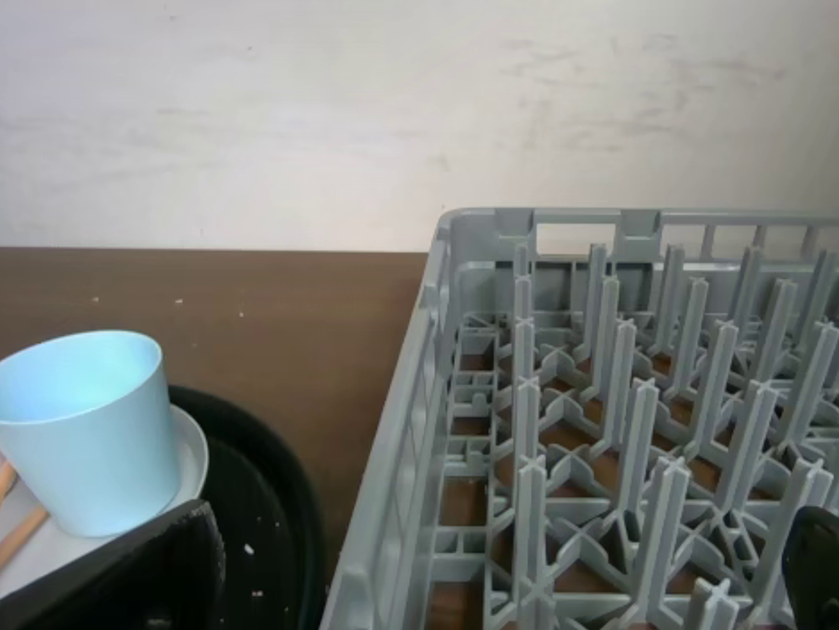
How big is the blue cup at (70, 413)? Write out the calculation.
Physical span ≈ 10.0 cm
Edge pixels: (60, 338), (88, 535)
Apparent span = √((88 - 60)² + (535 - 338)²) = 199 px
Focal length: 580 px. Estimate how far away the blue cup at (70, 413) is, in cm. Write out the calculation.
Distance from the camera = focal length · physical span / apparent span = 580 · 10.0 / 199 = 29.1 cm
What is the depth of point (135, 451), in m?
0.27
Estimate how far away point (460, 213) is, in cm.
43.2
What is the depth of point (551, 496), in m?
0.31
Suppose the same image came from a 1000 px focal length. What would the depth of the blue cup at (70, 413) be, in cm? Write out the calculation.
Distance from the camera = focal length · physical span / apparent span = 1000 · 10.0 / 199 = 50.3 cm
